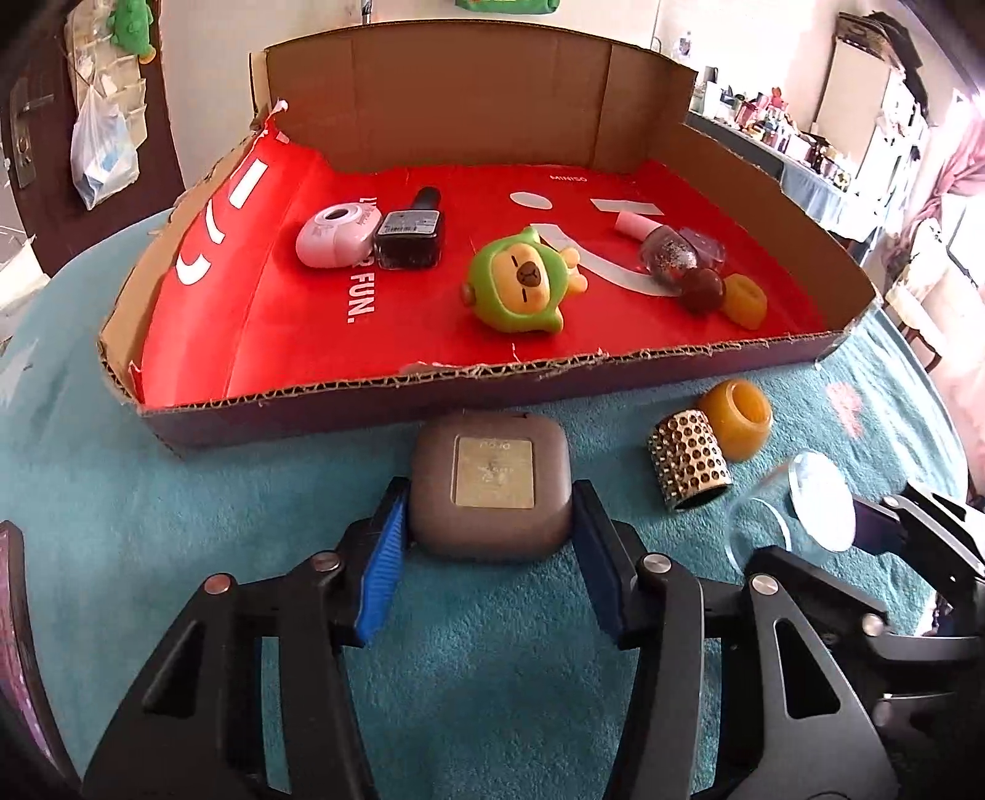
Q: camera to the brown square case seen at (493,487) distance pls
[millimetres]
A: 107 mm
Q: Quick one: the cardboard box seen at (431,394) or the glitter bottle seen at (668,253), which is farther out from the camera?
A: the glitter bottle
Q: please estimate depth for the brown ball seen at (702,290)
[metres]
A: 0.178 m
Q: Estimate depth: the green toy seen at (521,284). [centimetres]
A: 14.2 cm
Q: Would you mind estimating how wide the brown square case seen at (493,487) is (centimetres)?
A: 4.7 cm
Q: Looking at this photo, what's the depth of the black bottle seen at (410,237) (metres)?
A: 0.176 m
